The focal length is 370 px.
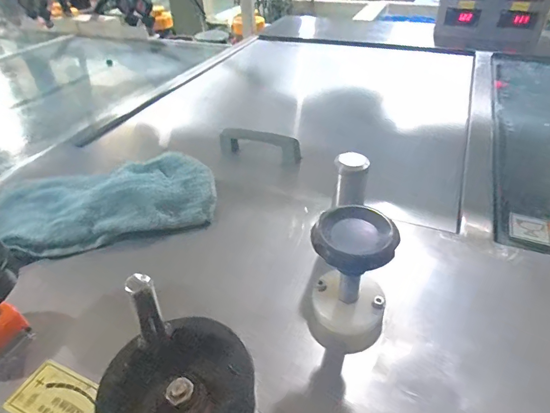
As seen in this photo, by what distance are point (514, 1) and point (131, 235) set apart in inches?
45.80

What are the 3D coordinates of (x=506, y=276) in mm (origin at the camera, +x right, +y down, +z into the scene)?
(268, 81, 433)

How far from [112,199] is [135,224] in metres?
0.048

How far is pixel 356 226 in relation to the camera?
13.30 inches

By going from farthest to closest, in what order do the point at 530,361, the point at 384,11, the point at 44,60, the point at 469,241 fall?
the point at 384,11
the point at 44,60
the point at 469,241
the point at 530,361

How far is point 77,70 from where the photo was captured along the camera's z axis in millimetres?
1659

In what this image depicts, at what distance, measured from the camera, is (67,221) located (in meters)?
0.471

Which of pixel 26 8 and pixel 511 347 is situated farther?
pixel 26 8

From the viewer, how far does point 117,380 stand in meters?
0.243

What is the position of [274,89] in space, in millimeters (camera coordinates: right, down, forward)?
(-1, -425, 1361)

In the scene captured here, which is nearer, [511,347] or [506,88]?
[511,347]

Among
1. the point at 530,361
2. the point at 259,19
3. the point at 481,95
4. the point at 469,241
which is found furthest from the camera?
the point at 259,19

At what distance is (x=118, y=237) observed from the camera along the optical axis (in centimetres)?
47.5

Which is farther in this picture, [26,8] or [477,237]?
[26,8]

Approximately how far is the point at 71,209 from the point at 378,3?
2.619 m

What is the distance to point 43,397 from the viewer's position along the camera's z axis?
1.076 feet

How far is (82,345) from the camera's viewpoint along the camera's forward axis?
399mm

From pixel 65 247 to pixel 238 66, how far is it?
965 mm

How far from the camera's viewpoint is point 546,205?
536mm

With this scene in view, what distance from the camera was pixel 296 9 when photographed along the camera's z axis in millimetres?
2540

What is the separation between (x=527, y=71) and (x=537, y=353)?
74.4cm

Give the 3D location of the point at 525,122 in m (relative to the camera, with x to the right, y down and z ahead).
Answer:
(0.481, -0.160, 0.719)

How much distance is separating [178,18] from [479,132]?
7.257 ft
